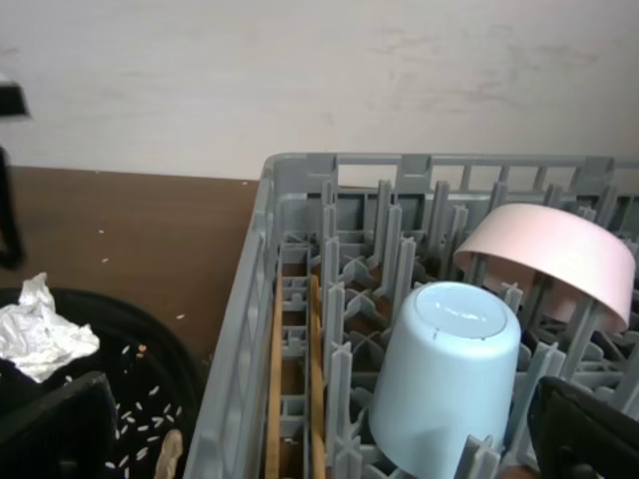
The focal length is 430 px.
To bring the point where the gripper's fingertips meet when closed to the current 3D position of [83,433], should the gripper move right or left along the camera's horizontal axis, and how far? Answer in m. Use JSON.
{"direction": "left", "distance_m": 0.045}

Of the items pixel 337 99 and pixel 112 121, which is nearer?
pixel 337 99

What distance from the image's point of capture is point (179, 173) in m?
0.667

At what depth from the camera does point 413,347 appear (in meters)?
0.207

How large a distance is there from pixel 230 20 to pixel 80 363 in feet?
1.474

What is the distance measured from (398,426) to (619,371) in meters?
0.191

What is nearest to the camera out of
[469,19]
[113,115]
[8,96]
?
[8,96]

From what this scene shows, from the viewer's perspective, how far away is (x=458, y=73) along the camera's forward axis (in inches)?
21.89

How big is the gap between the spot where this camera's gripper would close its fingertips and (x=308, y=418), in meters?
0.190

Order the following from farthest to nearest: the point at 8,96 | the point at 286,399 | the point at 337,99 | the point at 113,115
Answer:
1. the point at 113,115
2. the point at 337,99
3. the point at 8,96
4. the point at 286,399

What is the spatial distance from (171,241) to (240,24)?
0.973 feet

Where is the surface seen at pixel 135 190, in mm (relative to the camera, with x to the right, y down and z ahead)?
(-264, -70, 615)

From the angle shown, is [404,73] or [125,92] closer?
[404,73]

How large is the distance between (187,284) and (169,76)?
0.331 metres

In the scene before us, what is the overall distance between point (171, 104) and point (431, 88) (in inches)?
14.36

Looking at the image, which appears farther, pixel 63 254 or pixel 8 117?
pixel 63 254

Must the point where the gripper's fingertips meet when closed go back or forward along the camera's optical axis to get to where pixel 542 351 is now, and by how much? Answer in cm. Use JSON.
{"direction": "forward", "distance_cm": 12.4}

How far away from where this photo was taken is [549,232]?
0.271m

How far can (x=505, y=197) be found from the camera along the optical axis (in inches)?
17.66

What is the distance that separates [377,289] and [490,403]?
0.187 meters

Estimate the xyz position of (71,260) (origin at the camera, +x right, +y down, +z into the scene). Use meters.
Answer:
(-0.266, 0.022, 0.457)

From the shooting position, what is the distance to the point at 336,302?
0.266 meters

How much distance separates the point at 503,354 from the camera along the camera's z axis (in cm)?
19.6

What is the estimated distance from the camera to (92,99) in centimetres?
62.5

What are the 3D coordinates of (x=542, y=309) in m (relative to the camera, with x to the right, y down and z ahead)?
(0.173, 0.054, 0.336)

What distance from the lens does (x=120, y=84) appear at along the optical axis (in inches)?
24.05

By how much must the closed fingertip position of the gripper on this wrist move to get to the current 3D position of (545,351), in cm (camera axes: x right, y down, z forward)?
(11.4, 2.2, 12.2)
